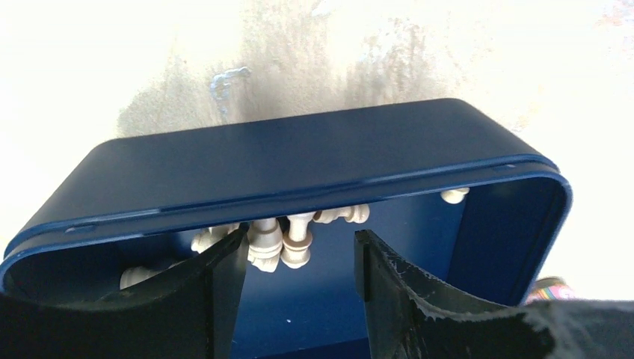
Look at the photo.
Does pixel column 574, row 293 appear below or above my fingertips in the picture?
below
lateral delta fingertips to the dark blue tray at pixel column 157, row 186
left by 1.7 in
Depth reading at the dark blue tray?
3.9 in
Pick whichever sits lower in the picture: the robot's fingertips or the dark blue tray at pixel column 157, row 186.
the robot's fingertips
